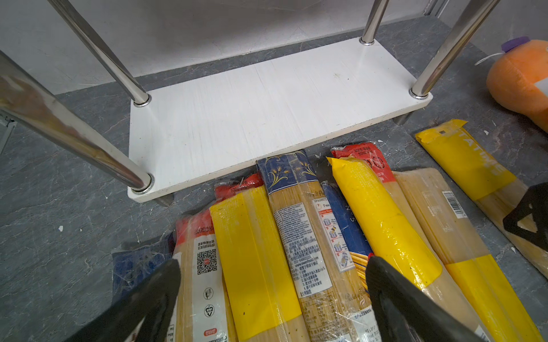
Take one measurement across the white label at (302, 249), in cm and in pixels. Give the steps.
Actual size ~ 3.8 cm
Opposite edges: (286, 255), (318, 245)
Size in the image = sqrt((318 - 286)**2 + (255 - 245)**2) = 34 px
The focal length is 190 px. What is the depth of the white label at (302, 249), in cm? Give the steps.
Depth = focal length * actual size / size in the image = 190 * 3.8 / 34 = 21.2 cm
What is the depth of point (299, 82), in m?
0.354
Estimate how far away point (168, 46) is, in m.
0.465
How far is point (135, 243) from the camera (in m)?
0.292
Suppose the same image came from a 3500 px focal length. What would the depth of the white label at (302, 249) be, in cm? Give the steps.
Depth = focal length * actual size / size in the image = 3500 * 3.8 / 34 = 391.2 cm
